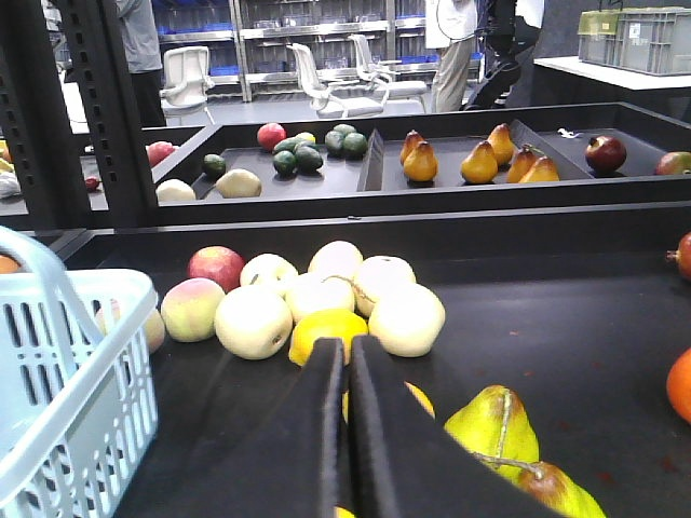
Of the two, the spot at pixel column 229, row 149 and the spot at pixel column 205, row 344, the farther is the spot at pixel column 229, row 149.
The range from the camera to the spot at pixel column 422, row 417 is 84mm.
Of the spot at pixel column 583, row 414 and the spot at pixel column 527, row 286, nearest the camera position is the spot at pixel column 583, row 414.
